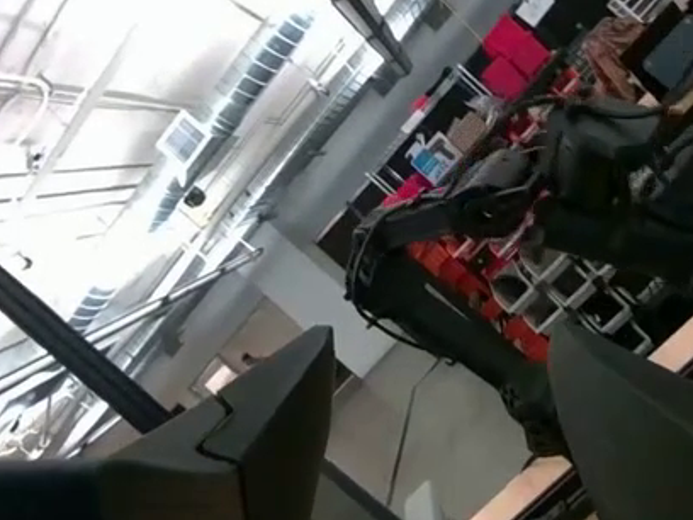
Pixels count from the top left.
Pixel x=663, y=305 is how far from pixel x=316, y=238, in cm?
352.5 centimeters

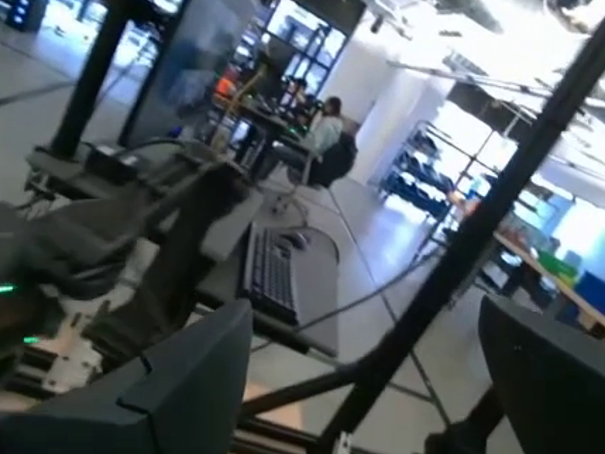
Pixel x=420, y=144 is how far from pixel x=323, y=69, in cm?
140.6 centimeters

